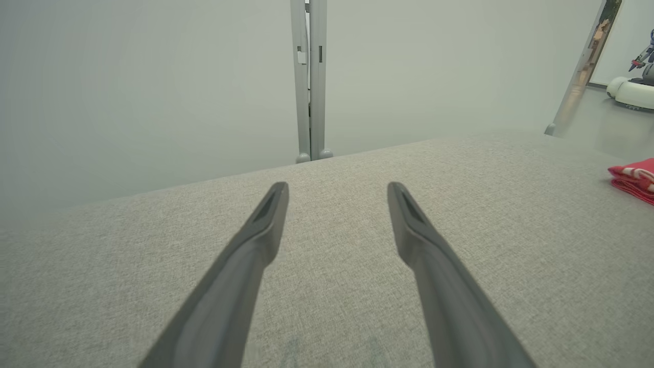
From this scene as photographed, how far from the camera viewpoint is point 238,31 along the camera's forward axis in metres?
0.490

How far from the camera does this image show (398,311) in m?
0.164

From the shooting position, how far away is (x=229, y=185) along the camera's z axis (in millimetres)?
307

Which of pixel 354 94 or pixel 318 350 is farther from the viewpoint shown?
pixel 354 94

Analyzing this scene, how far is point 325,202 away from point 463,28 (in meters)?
0.685

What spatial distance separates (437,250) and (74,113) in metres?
0.640

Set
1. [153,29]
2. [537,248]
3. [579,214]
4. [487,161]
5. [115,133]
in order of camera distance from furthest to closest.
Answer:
1. [115,133]
2. [153,29]
3. [487,161]
4. [579,214]
5. [537,248]

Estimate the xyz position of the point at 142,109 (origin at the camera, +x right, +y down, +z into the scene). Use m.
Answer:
(-0.369, -0.132, 0.487)

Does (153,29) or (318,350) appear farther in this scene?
(153,29)

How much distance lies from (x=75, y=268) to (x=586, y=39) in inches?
53.47

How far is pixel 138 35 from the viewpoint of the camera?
43.1 centimetres

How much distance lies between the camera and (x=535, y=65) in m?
0.789

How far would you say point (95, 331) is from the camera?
5.80 inches

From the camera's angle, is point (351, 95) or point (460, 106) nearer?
point (351, 95)

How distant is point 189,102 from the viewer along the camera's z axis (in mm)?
514

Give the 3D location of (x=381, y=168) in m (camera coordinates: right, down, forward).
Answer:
(0.075, -0.010, 0.342)

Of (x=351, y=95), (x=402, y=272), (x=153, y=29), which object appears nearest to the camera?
(x=402, y=272)

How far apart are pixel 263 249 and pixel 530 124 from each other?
1171 mm

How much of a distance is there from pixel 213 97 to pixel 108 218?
352mm

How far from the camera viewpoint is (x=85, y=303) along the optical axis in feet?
0.533

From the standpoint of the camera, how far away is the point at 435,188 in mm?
294

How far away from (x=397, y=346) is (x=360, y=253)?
0.072 metres

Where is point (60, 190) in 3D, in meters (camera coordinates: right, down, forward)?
(-0.553, 0.032, 0.489)
